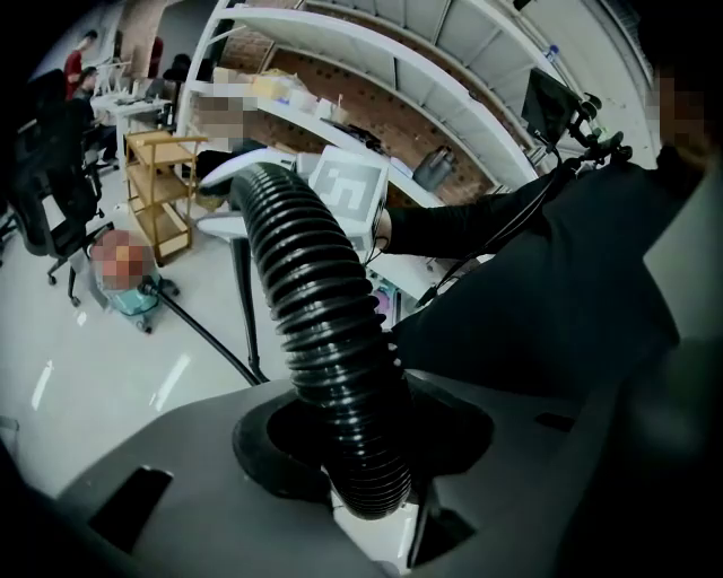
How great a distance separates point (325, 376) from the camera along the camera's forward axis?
61mm

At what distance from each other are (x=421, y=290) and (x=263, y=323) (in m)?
1.072

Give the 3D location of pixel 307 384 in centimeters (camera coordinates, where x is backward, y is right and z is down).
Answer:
(-6.2, -2.2, 3.9)

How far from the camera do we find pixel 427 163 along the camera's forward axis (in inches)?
25.56

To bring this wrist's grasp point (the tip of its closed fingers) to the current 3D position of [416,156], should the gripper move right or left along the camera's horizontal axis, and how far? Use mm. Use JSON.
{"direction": "right", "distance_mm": 379}

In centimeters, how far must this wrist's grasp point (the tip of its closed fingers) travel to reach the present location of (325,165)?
15.7

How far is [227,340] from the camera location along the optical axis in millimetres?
829

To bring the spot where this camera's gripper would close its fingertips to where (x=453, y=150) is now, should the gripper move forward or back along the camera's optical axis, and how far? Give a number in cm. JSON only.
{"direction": "forward", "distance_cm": 83.8}

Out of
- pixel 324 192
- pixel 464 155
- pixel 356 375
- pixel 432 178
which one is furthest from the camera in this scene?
pixel 464 155

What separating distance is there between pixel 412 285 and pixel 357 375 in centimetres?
107.6

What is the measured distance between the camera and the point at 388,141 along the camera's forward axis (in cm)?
99.6

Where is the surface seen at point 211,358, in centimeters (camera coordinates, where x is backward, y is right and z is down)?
(-71.6, -83.2, 39.0)

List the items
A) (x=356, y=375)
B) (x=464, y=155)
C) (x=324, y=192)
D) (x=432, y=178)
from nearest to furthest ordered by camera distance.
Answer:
(x=356, y=375), (x=324, y=192), (x=432, y=178), (x=464, y=155)

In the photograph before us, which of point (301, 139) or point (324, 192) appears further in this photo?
point (301, 139)

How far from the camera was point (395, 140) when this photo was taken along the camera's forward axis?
3.224 feet

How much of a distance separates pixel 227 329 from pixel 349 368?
116.3cm

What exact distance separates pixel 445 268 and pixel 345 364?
1.749 m

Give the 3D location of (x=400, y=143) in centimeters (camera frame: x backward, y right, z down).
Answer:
(-99.2, 26.7, -103.2)

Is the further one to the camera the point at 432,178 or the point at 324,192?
the point at 432,178

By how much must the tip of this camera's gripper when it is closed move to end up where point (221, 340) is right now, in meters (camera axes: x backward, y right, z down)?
(-0.699, -0.835, 0.256)

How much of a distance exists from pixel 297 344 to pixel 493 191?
1563 mm

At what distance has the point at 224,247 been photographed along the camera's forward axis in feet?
3.619

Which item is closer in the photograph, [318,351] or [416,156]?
[318,351]

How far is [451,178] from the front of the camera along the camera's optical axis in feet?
3.564

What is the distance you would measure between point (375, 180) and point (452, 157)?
0.823 meters

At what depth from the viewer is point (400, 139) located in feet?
3.186

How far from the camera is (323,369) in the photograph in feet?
0.201
